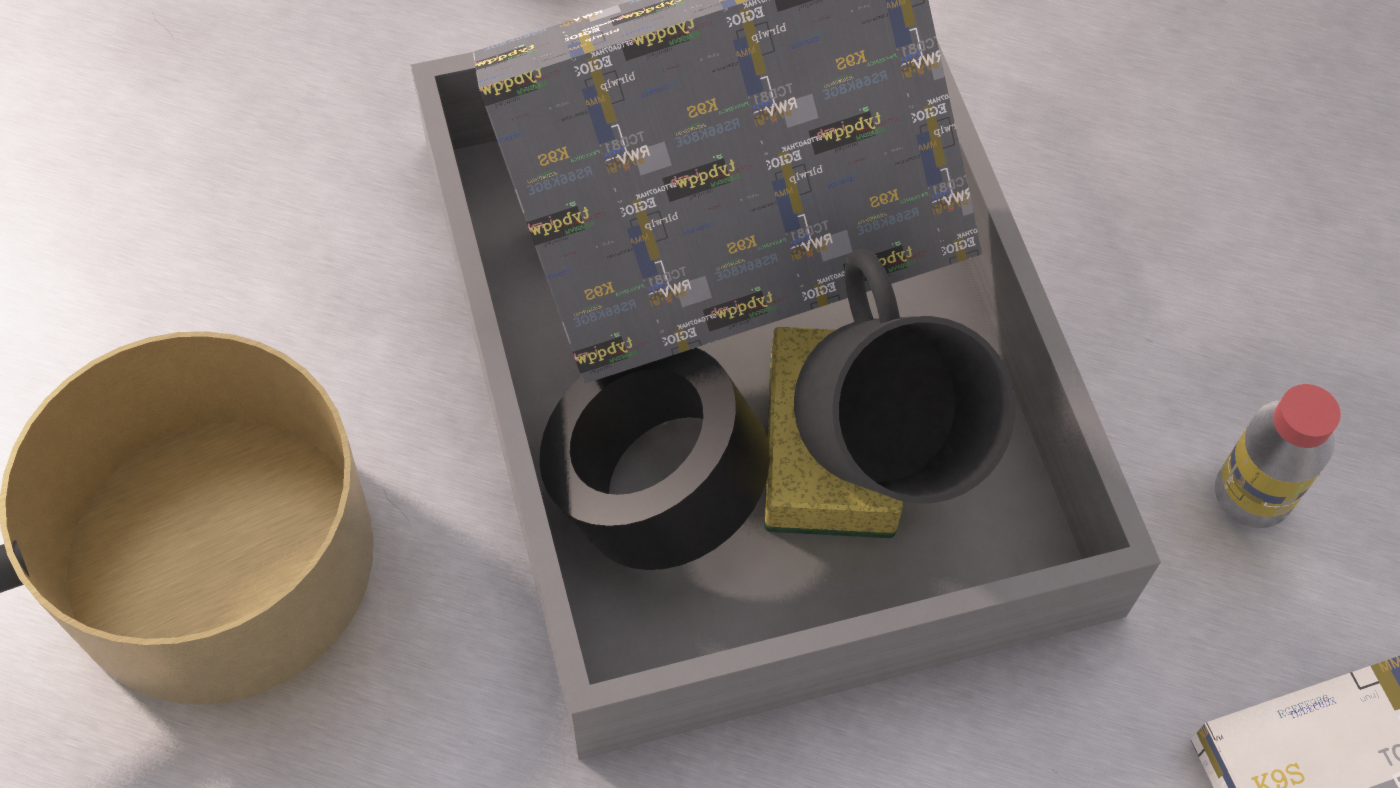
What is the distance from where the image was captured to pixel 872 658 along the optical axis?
884 mm

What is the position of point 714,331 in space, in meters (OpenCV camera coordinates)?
(0.008, -0.033, 0.919)

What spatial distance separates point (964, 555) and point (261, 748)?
0.382m

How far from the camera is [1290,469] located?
90.6cm

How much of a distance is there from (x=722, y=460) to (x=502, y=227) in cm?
25.0

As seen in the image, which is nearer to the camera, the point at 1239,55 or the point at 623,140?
the point at 623,140

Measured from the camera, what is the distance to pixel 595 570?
94.5 centimetres

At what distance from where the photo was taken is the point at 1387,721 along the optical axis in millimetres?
886

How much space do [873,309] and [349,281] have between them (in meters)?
0.307

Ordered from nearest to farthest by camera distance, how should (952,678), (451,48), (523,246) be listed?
(952,678), (523,246), (451,48)

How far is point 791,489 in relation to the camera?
93.0 centimetres

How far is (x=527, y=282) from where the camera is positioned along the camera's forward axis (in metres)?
1.031

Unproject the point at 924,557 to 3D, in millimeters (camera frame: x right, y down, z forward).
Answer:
(121, 88, 952)

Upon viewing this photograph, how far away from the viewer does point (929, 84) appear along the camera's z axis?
874 mm

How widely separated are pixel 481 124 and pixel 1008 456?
1.214ft

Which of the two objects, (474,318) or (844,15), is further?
(474,318)

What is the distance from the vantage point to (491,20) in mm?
1127
